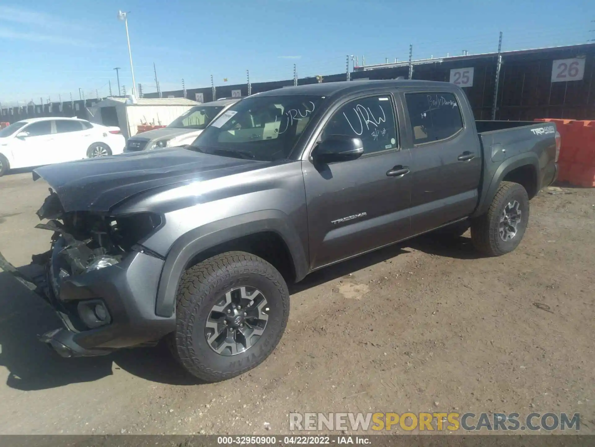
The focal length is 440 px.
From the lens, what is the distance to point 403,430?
8.43ft

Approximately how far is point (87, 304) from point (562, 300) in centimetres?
387

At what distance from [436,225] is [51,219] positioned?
3357mm

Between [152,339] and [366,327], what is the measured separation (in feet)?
5.79

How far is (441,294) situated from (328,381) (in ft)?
5.62

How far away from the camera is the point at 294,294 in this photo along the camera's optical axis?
4266mm

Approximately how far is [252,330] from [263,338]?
0.11 meters

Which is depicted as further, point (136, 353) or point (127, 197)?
point (136, 353)

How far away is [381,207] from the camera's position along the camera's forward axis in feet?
12.1

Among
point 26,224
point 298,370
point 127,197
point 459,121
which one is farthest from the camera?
point 26,224

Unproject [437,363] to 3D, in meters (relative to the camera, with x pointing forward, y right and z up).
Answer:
(3.14, 1.00, -0.99)

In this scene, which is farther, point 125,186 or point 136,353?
point 136,353

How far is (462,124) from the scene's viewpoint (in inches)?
175

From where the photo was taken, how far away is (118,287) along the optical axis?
7.93ft

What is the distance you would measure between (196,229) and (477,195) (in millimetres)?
3135

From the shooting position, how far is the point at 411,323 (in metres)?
3.68

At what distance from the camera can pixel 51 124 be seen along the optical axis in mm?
13125

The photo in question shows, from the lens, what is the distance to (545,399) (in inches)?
108

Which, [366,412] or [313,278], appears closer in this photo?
[366,412]

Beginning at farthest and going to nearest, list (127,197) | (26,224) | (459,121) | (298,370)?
(26,224) > (459,121) > (298,370) > (127,197)

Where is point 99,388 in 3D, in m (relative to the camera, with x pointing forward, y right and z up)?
(2.96, -1.32, -1.10)

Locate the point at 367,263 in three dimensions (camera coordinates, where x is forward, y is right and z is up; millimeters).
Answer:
(4949, 786, -442)

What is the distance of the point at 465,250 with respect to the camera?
17.4ft
